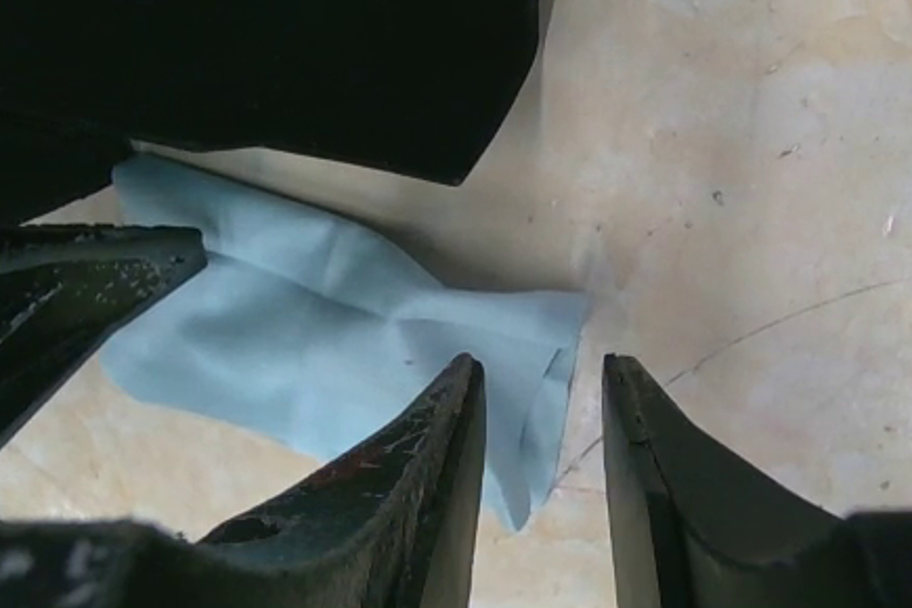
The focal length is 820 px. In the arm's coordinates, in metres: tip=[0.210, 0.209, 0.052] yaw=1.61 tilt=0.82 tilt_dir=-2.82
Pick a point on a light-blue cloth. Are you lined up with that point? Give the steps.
Light-blue cloth: at (309, 334)
Spot straight below the gripper: (602, 329)
Error right in the image ≈ -0.070 m
Error up in the image ≈ -0.003 m
Image right, in the arm's axes = (cos(yaw), sin(yaw)) = (cos(1.61), sin(1.61)) = (-0.039, 0.999)
Image up, in the arm's axes = (-sin(yaw), cos(yaw)) = (-0.999, -0.039)
Move = error right * image right + error up * image up = -0.070 * (-0.039, 0.999) + (-0.003) * (-0.999, -0.039) = (0.006, -0.070) m
Target = tip + move = (0.210, 0.209) + (0.006, -0.070) = (0.216, 0.139) m
Distance to move = sqrt(0.006^2 + (-0.070)^2) = 0.070 m
Lined up (within 0.02 m)? 0.070 >= 0.02, so no
